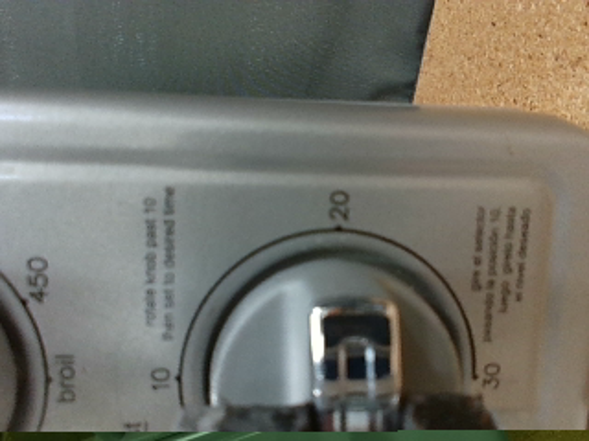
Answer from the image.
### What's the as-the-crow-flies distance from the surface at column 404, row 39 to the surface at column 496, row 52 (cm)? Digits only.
10.0

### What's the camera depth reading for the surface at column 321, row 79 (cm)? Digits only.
34.6

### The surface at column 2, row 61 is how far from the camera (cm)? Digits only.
32.8

